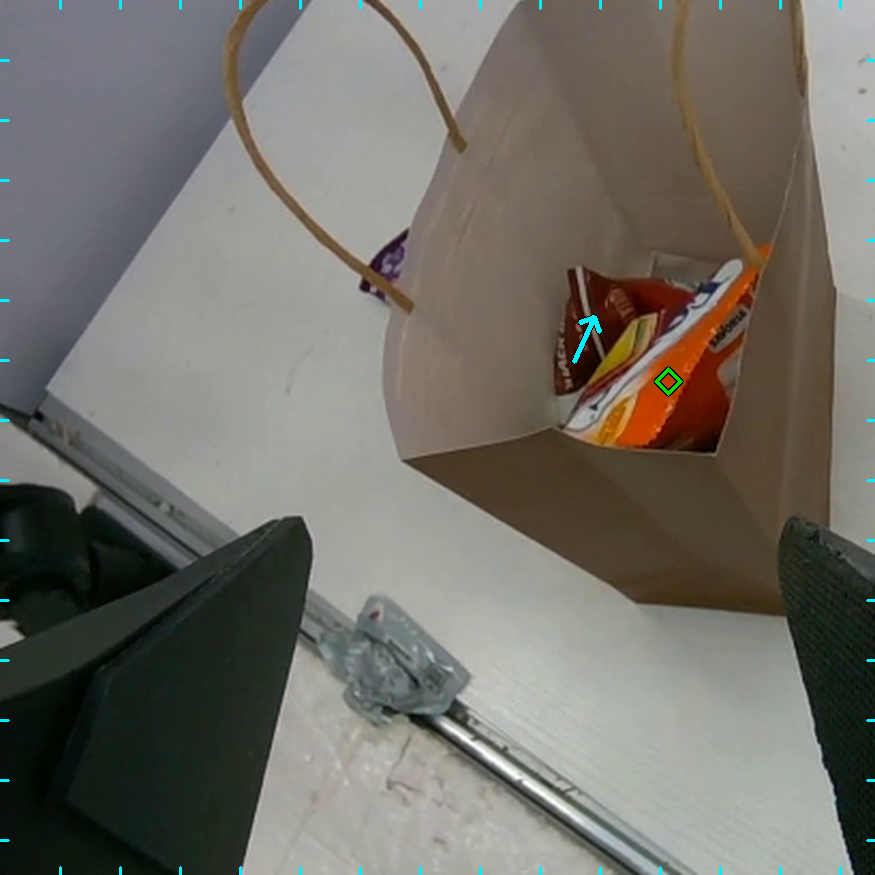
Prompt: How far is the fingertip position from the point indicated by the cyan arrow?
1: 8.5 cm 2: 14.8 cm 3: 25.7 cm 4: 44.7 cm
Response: 3

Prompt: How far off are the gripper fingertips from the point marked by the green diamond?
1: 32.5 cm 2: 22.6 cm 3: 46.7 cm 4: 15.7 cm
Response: 4

